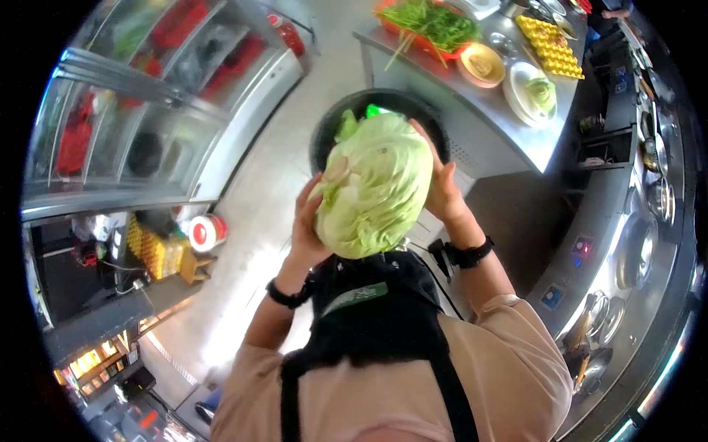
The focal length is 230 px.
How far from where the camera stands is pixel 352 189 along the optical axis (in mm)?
253

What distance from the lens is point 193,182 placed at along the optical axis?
1045 mm

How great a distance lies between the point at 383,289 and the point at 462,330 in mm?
171

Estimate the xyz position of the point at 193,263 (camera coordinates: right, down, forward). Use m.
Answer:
(-1.318, 0.324, 1.331)

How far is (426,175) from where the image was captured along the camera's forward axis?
0.794 feet

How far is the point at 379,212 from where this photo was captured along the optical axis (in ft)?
0.760

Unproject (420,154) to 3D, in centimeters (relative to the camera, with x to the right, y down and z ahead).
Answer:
(5.8, -7.2, 23.5)

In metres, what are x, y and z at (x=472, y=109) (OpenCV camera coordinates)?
(0.338, -0.359, 0.609)

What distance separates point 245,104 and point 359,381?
141.4 cm

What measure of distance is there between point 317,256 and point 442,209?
0.204 metres

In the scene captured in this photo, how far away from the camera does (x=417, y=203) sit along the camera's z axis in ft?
0.772

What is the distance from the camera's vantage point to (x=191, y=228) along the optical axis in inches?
48.96

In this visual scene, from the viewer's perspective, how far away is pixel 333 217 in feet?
0.870

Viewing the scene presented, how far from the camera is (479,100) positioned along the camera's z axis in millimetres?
578

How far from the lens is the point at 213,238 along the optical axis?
3.994 ft

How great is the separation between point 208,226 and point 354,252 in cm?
143.7
